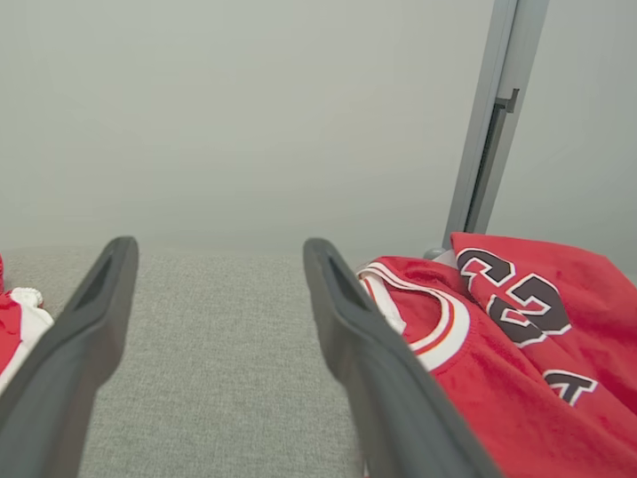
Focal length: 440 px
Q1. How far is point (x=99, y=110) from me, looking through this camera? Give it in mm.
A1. 653

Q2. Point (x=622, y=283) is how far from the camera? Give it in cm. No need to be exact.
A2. 36

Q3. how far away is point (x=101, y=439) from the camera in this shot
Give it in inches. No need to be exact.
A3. 9

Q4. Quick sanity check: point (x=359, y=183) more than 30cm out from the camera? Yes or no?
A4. Yes

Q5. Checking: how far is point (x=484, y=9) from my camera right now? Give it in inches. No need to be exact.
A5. 25

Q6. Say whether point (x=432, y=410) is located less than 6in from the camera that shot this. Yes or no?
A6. Yes

